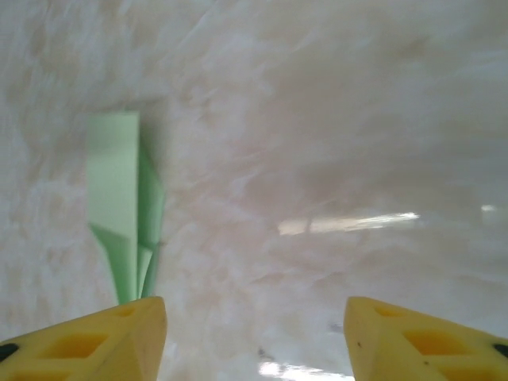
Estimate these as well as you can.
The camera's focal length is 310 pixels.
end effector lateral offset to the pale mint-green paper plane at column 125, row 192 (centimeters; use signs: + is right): -10.7
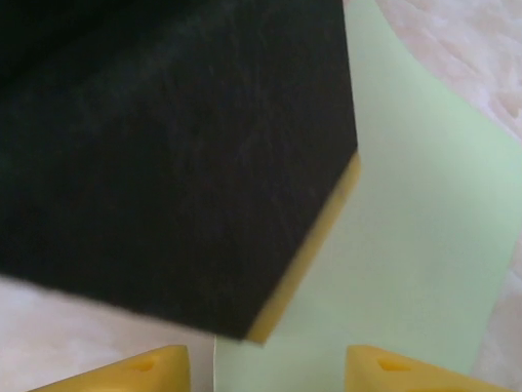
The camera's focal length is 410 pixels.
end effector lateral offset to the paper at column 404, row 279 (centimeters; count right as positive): 4.7
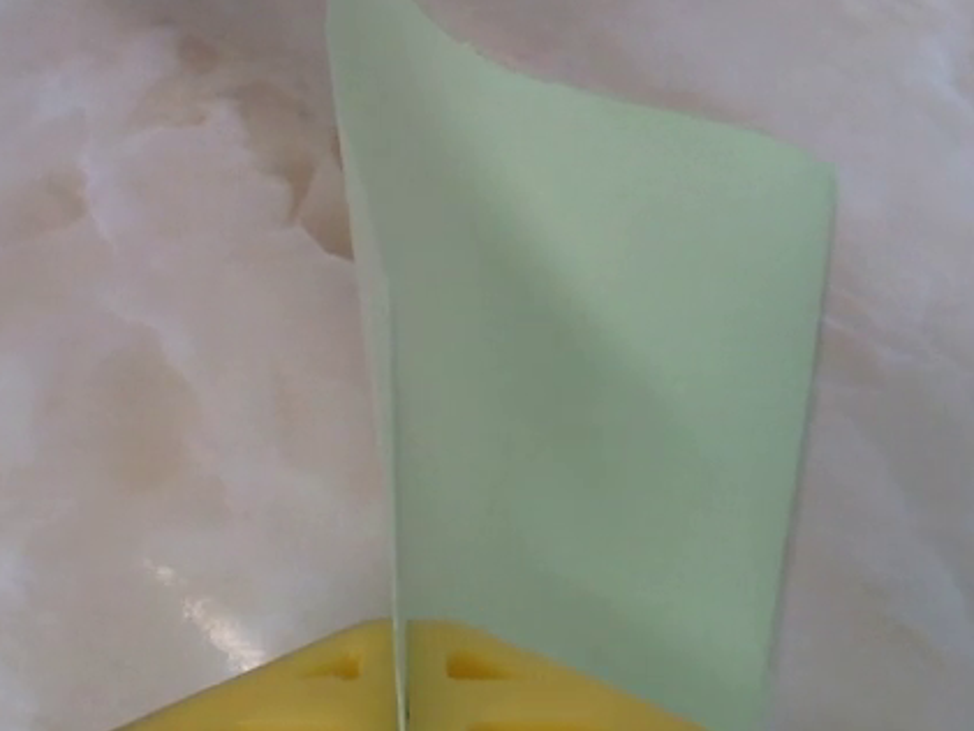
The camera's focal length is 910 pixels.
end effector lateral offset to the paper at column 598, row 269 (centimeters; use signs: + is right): 2.9
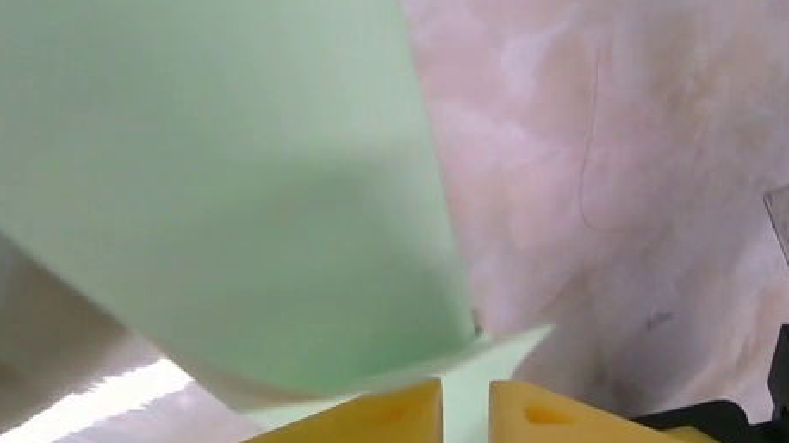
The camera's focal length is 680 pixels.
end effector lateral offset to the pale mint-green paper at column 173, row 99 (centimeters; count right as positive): -4.2
